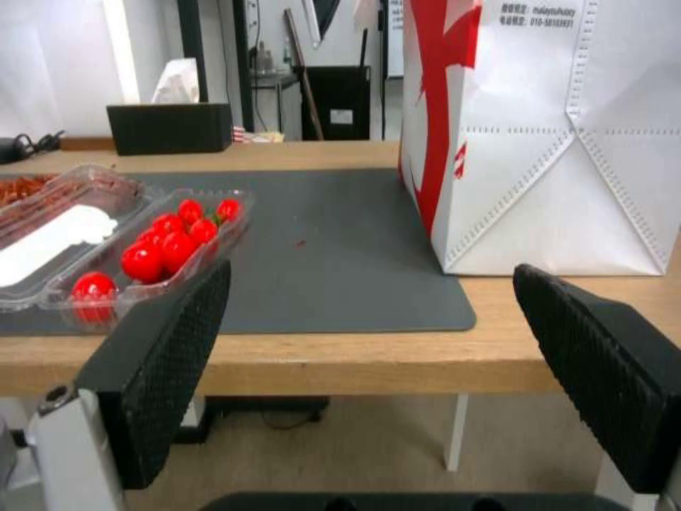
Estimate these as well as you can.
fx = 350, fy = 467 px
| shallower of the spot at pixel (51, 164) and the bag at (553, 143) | The bag at (553, 143) |
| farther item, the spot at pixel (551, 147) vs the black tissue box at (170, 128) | The black tissue box at (170, 128) |
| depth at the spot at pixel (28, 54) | 78.3 cm |
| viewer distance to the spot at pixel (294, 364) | 22.3 cm |
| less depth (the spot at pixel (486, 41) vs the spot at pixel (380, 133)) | The spot at pixel (486, 41) |
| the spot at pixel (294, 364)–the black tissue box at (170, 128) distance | 66.3 cm |
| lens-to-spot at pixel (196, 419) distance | 122.6 cm |
